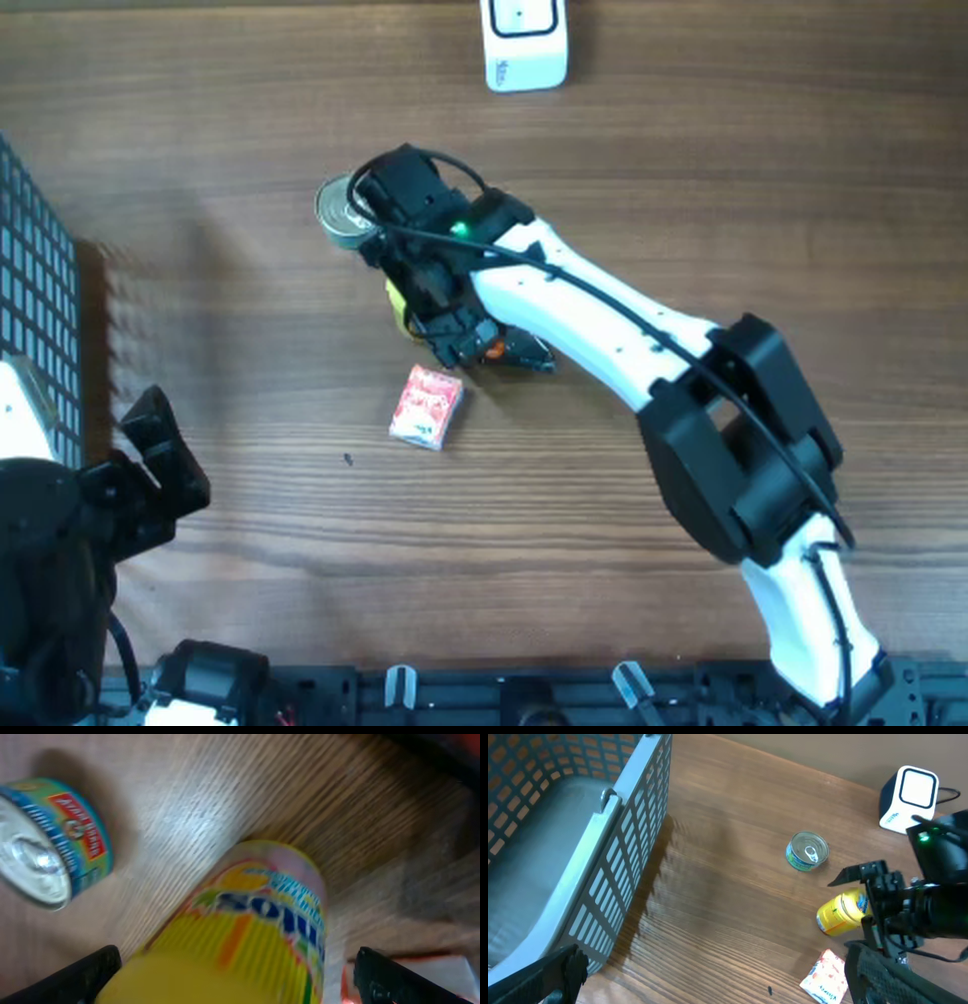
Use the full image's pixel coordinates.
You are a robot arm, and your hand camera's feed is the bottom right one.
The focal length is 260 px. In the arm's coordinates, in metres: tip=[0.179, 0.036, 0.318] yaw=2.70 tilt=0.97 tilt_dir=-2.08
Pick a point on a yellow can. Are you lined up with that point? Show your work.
Yellow can: at (842, 913)
Where the gripper would land if lowered straight down: (691, 998)
Offset right in the image ≈ 0.219 m
Offset up in the image ≈ 0.115 m
Image right, in the arm's axes = (cos(yaw), sin(yaw)) = (cos(2.70), sin(2.70)) = (-0.904, 0.427)
Image up, in the arm's axes = (-sin(yaw), cos(yaw)) = (-0.427, -0.904)
Move = offset right × image right + offset up × image up = 0.219 × (-0.904, 0.427) + 0.115 × (-0.427, -0.904) = (-0.247, -0.010) m
Goal = tip + move = (0.179, 0.036) + (-0.247, -0.010) = (-0.068, 0.026) m
Distance to move = √((-0.247)² + (-0.010)²) = 0.247 m
Lined up (within 0.02 m)? 0.247 ≥ 0.02, so no
